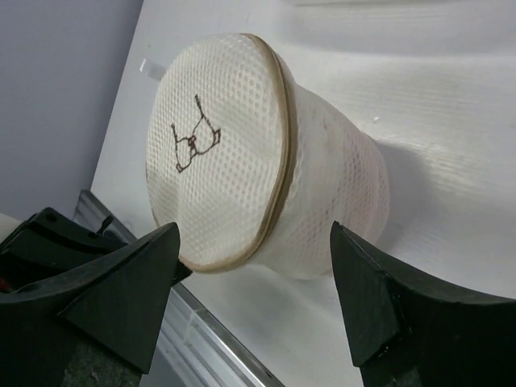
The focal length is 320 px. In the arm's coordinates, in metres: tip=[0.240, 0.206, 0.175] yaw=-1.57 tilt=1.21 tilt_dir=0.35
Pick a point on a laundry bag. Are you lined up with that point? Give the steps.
Laundry bag: at (256, 163)
Spot straight below the gripper: (298, 235)
Error right in the image ≈ -0.008 m
Error up in the image ≈ 0.037 m
Image right, in the arm's axes = (cos(yaw), sin(yaw)) = (cos(-1.57), sin(-1.57)) = (0.001, -1.000)
Image up, in the arm's axes = (-sin(yaw), cos(yaw)) = (1.000, 0.001)
Move = error right × image right + error up × image up = -0.008 × (0.001, -1.000) + 0.037 × (1.000, 0.001) = (0.037, 0.008) m
New position = tip + move = (0.240, 0.206) + (0.037, 0.008) = (0.277, 0.214) m
Length of the move = √(0.037² + 0.008²) = 0.038 m
Lined up (within 0.02 m)? 0.038 ≥ 0.02, so no
